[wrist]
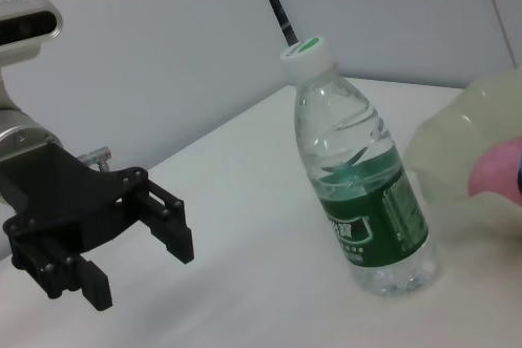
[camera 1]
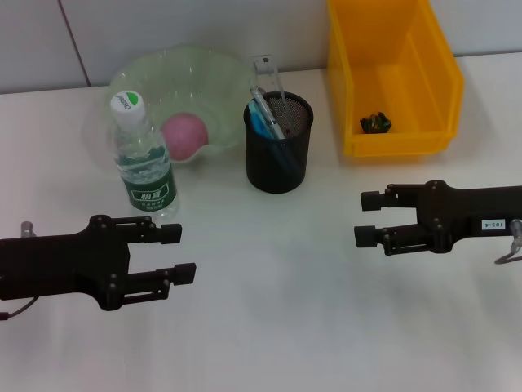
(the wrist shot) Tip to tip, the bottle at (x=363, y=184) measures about 18.2 cm.
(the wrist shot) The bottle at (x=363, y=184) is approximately 5.9 cm in width.
